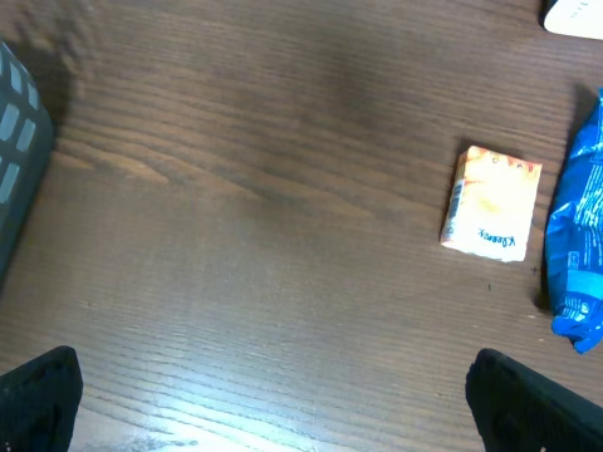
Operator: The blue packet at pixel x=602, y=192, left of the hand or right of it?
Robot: I'm going with right.
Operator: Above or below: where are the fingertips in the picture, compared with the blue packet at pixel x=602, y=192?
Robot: In the picture, the fingertips are below the blue packet at pixel x=602, y=192.
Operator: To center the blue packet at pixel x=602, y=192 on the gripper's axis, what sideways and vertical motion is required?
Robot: Shift 24.6cm to the right and 3.7cm down.
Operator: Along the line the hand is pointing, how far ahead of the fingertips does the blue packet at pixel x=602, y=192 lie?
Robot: 21.1cm or so.
